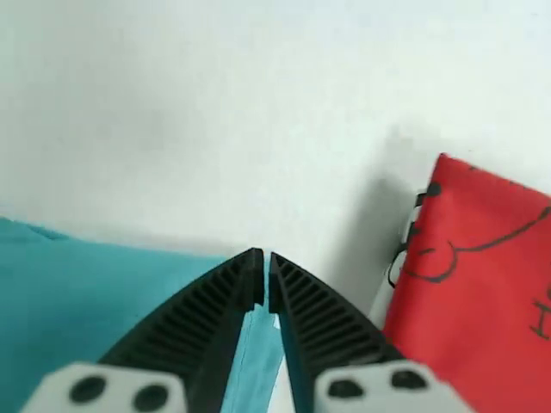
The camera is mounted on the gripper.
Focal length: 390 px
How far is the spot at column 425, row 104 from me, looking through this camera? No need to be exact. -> 23 centimetres
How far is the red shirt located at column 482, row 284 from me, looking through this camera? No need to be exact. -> 18 centimetres
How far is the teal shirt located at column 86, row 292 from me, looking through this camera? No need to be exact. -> 21 centimetres
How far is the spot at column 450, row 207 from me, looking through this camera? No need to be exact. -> 19 centimetres
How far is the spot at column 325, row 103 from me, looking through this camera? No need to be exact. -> 23 centimetres
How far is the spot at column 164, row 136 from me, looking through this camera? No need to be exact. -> 22 centimetres
